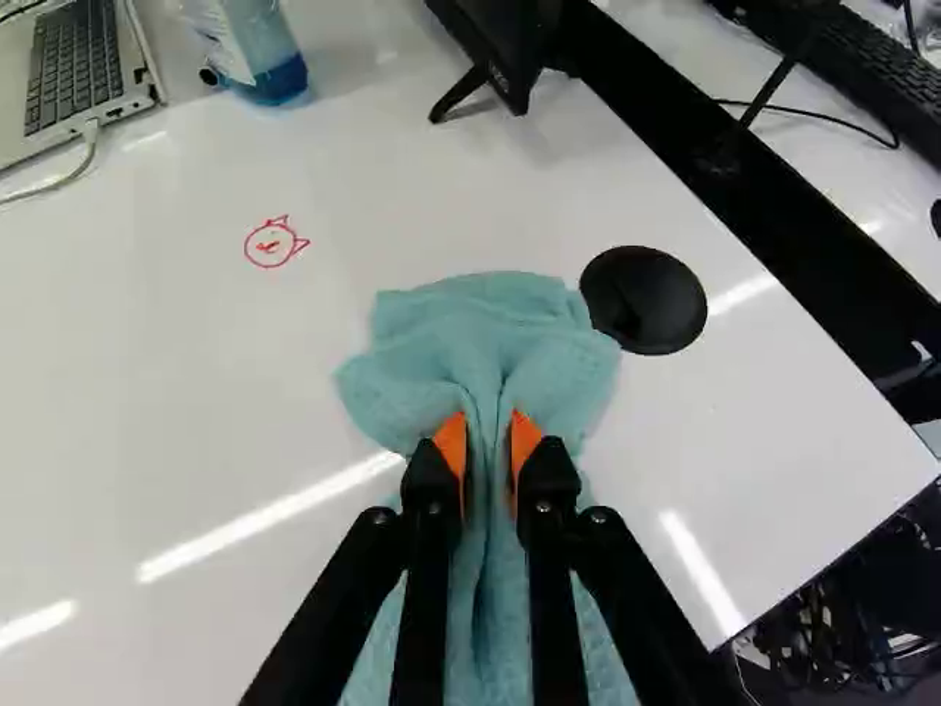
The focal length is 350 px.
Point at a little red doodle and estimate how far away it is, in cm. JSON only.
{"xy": [271, 244], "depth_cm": 27.2}
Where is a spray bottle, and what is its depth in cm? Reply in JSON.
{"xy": [262, 53], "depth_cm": 29.4}
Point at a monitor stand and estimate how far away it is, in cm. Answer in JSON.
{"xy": [507, 55], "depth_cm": 23.7}
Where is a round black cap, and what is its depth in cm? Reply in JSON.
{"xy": [643, 300], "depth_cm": 24.7}
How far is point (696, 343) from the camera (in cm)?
23.8
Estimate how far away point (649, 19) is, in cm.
37.1
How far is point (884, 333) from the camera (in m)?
0.24
